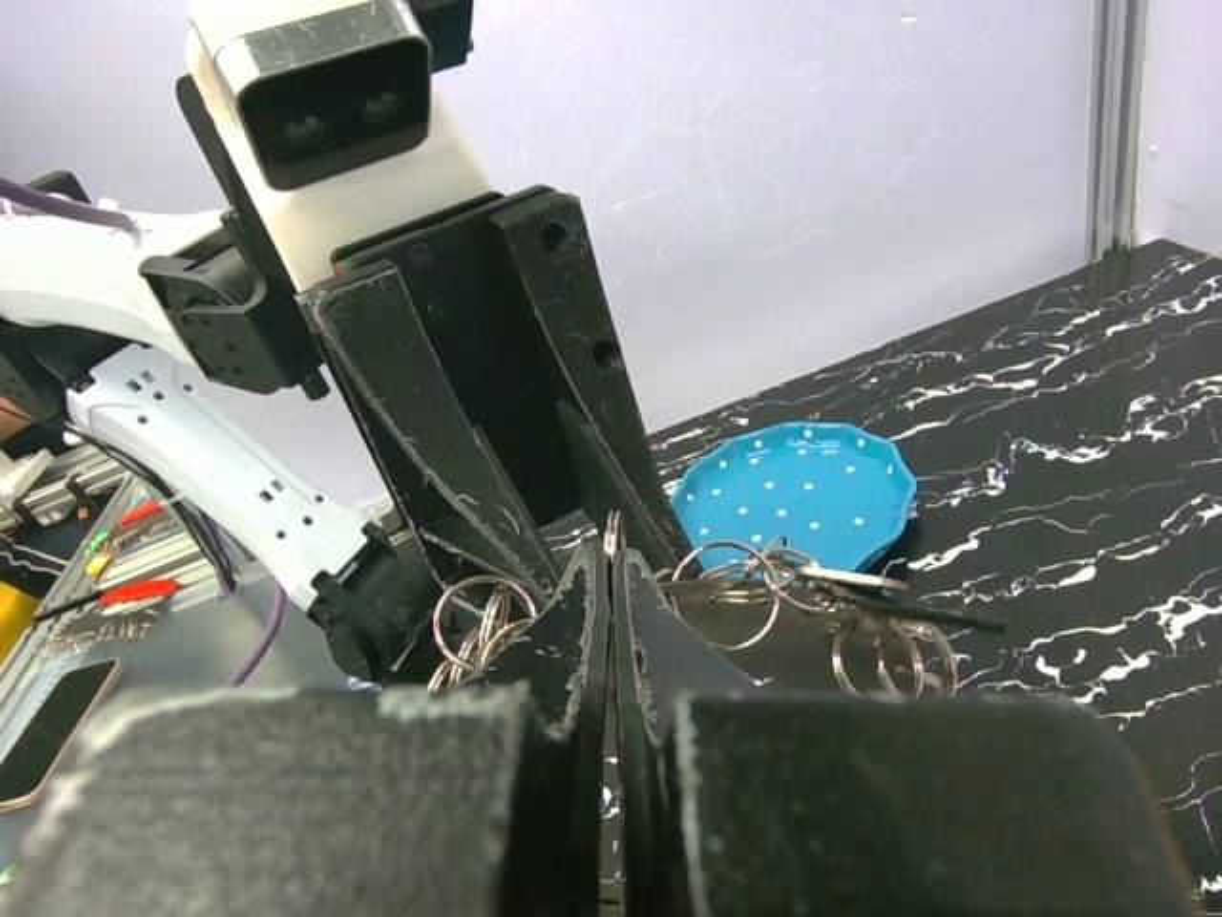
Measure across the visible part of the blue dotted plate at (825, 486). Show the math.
True span ≈ 19.1 cm
Edges: (688, 471), (909, 508)
Span in the image = √((909 - 688)² + (508 - 471)²) = 224 px
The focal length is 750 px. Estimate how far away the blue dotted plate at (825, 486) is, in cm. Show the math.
Distance from the camera = focal length × true span / span in the image = 750 × 19.1 / 224 = 64.0 cm
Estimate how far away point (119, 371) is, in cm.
45.3
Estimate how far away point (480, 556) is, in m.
0.202
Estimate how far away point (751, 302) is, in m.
0.783
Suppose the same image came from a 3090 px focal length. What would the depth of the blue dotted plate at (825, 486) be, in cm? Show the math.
Distance from the camera = focal length × true span / span in the image = 3090 × 19.1 / 224 = 263.5 cm
